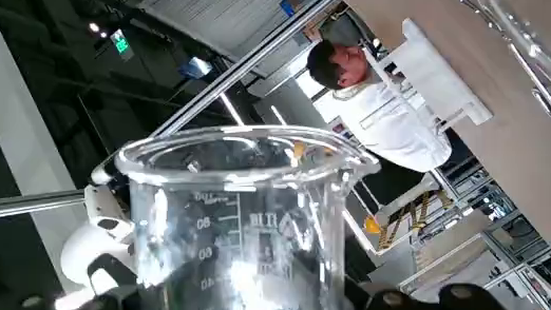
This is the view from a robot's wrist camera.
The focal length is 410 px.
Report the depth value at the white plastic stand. 701 mm.
